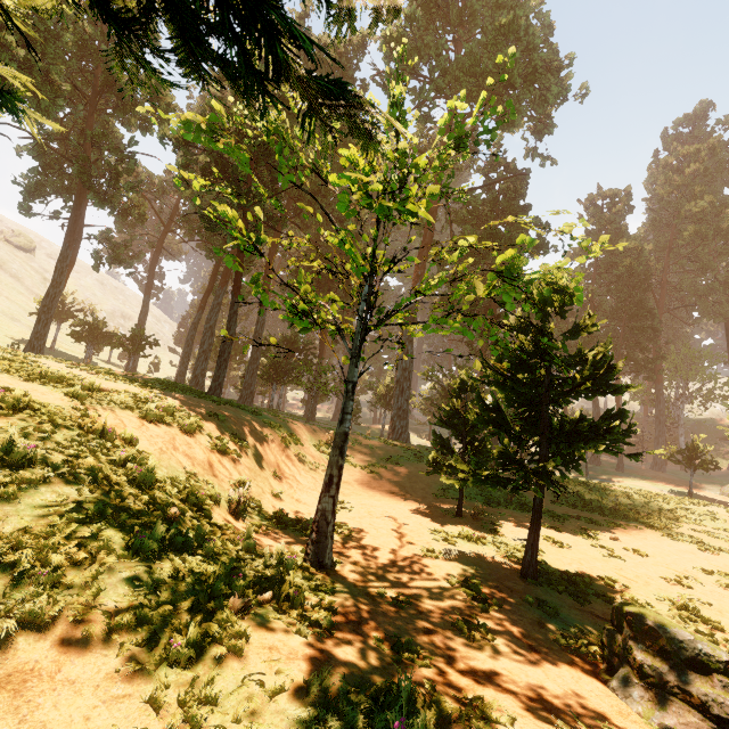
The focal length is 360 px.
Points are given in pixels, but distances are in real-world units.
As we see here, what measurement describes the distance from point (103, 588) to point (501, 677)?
5.91 m

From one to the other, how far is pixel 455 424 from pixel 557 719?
1205 centimetres

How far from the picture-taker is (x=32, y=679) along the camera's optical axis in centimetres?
369

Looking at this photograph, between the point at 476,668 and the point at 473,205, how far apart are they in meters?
37.6

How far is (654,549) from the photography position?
48.7 feet

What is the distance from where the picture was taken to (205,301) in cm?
3591

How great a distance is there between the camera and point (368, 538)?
37.2ft

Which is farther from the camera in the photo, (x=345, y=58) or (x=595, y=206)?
(x=595, y=206)

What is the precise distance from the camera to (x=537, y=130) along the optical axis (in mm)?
34031

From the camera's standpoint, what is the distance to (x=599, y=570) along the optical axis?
38.1 feet

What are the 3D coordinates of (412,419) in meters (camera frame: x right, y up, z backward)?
(9.87, -11.26, -74.31)

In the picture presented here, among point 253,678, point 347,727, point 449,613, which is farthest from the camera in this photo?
point 449,613

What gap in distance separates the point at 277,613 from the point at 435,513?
36.0ft

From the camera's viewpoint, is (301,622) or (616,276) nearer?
(301,622)

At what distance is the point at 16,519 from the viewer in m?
5.04

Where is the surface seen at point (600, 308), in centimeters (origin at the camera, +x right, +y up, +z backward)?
(3143, 750, -4847)

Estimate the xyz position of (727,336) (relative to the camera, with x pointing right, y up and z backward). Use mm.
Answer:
(50512, 3886, -50750)

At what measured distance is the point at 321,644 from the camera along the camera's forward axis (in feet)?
17.3

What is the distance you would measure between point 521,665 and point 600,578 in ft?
22.1

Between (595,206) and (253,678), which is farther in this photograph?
(595,206)

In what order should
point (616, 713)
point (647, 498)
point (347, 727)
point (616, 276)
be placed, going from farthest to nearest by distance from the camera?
point (616, 276) → point (647, 498) → point (616, 713) → point (347, 727)

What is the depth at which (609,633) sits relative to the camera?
666 cm

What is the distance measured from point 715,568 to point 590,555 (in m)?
5.17
